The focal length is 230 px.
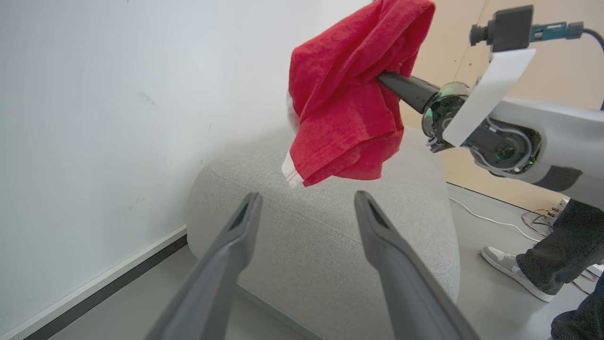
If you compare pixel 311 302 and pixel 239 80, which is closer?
pixel 311 302

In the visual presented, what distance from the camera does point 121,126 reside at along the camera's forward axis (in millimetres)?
426

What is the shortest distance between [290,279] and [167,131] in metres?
0.419

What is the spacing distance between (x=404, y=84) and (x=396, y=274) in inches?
8.70

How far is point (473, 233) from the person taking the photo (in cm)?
107.1

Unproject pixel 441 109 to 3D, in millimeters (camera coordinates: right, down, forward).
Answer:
(131, -67, 215)

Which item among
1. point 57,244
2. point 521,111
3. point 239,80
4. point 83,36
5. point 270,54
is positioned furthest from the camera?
point 270,54

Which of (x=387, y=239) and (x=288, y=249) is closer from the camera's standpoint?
(x=387, y=239)

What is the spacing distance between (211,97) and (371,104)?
0.486 meters

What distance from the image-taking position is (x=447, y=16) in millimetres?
1166

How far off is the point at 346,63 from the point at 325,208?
255 mm

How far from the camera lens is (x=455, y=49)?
1.208 m

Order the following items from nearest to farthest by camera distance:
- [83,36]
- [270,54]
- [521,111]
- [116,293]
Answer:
[521,111] < [83,36] < [116,293] < [270,54]

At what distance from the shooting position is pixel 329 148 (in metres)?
0.250

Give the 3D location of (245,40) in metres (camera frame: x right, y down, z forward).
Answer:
(-0.155, -0.382, 0.620)

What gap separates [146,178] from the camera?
1.683 feet

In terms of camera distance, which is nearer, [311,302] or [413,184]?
[311,302]

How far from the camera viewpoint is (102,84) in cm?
37.4

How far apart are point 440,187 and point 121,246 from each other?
2.515ft

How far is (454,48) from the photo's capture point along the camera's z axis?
1208 mm

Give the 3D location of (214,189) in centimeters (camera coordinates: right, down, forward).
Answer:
(-17.6, 1.8, 46.4)

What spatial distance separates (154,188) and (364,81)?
0.527 meters

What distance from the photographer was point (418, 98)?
22.9 centimetres
